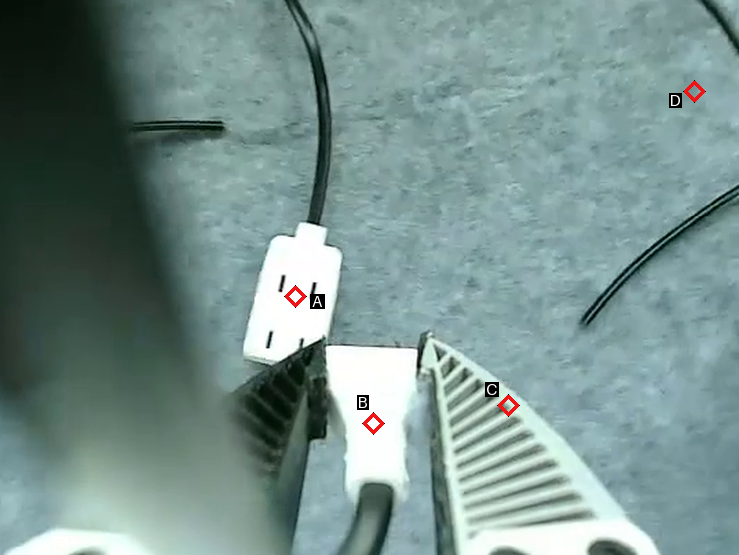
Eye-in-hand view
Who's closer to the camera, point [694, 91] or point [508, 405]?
point [508, 405]
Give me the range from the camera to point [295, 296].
234 mm
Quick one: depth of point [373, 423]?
118 mm
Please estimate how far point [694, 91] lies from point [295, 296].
189 mm
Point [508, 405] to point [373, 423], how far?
27 mm
